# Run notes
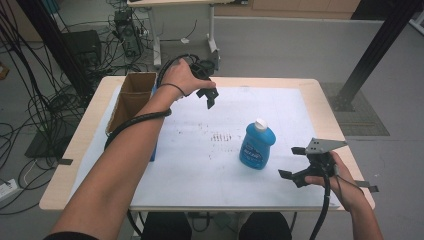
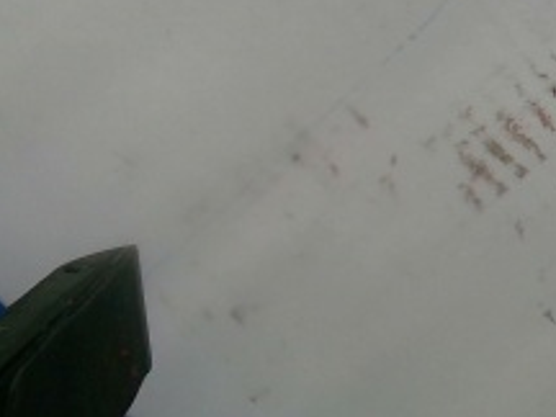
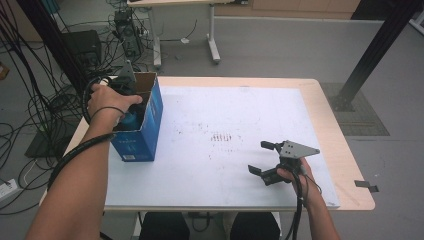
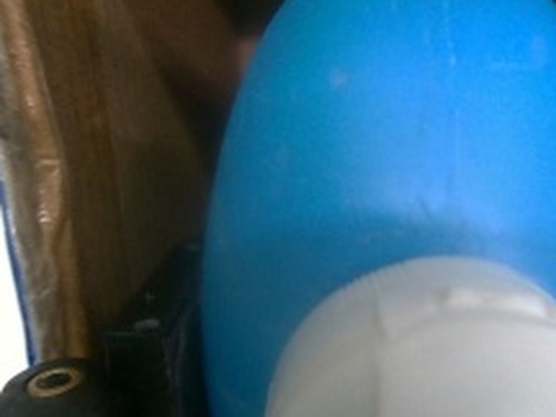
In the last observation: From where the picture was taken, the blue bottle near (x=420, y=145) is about 7 centimeters away.
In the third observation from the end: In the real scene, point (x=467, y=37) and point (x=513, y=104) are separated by 3 centimeters, point to point.
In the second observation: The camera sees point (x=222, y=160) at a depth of 24 centimeters.
